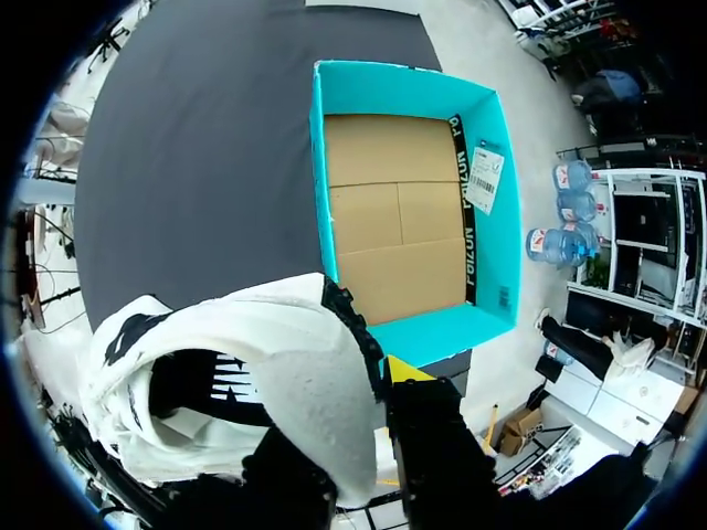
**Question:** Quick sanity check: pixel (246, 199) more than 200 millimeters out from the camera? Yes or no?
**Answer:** Yes

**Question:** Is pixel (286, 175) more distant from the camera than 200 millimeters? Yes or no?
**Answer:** Yes

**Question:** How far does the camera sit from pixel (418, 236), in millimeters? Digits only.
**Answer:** 419

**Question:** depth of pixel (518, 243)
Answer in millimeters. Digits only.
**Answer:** 304

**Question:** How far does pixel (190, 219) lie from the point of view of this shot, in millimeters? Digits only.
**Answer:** 306

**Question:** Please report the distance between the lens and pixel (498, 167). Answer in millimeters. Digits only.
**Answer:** 307

